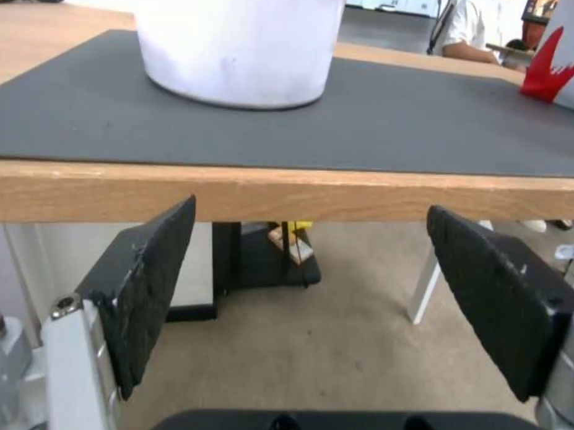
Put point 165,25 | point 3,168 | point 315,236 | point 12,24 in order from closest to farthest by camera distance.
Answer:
point 3,168 < point 165,25 < point 12,24 < point 315,236

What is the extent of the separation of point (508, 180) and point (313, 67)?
184mm

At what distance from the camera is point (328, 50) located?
0.308 meters

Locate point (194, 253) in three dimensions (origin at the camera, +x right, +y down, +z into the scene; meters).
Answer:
(-0.307, 0.097, 0.999)

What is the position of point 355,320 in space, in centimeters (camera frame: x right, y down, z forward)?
(27.2, 31.2, 119.0)

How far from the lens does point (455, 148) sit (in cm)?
27.7

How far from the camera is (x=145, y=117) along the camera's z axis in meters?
0.228

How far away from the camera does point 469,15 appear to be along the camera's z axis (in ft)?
5.999

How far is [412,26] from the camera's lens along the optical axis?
2.916 meters

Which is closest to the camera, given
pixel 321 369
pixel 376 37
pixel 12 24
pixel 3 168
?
pixel 3 168

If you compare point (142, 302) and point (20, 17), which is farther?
point (20, 17)

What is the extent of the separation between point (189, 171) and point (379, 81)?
38.7 cm

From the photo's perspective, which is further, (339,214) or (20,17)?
(20,17)

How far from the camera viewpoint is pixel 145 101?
254 millimetres

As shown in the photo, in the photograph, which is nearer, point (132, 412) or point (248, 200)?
point (248, 200)

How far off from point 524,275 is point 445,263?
1.29 inches

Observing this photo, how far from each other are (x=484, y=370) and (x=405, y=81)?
100.7 centimetres

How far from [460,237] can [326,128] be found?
17.5 centimetres

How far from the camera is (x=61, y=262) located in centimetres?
88.3

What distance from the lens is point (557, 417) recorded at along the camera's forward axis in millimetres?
75

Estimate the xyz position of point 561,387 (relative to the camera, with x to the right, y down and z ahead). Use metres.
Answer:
(0.068, 0.032, 0.074)

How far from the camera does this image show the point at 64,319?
70 mm

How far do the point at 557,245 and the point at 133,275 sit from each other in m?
2.447
